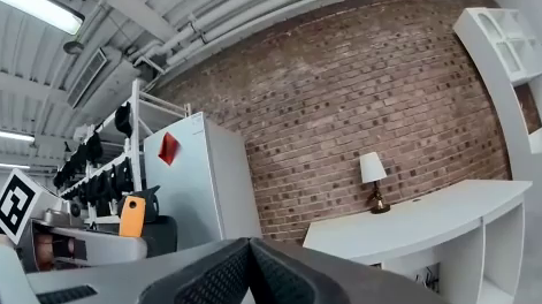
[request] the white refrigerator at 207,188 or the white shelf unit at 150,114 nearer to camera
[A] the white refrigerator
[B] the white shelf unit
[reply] A
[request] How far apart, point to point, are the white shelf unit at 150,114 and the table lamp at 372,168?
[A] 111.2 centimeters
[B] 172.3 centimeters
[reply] B
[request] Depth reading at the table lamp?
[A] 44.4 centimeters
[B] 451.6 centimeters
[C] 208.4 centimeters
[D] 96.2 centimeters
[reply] D
